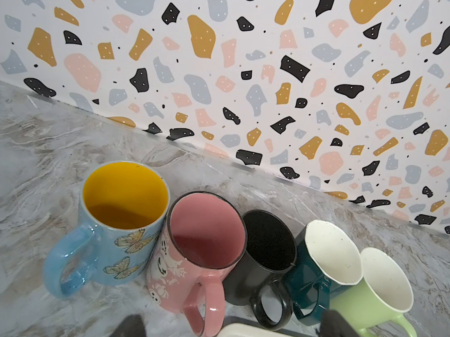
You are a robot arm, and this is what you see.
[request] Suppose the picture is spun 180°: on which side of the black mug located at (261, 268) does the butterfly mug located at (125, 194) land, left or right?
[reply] Right
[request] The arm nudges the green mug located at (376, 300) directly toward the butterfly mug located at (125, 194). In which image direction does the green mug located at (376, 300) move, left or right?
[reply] Left
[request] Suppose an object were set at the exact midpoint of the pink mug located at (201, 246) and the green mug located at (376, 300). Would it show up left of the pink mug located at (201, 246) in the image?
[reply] No
